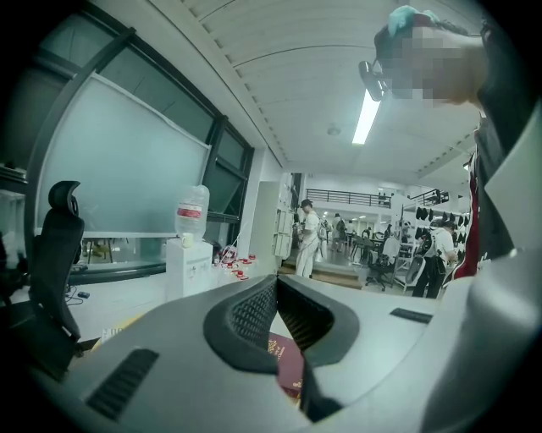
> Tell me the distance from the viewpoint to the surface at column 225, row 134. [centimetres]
189.0 centimetres
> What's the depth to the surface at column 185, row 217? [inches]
34.1 inches
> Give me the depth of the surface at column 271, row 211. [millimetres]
2186 millimetres
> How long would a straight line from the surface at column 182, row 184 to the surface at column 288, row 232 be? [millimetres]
1873 millimetres
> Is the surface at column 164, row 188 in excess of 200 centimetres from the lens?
No
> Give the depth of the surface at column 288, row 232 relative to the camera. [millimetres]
2396 millimetres
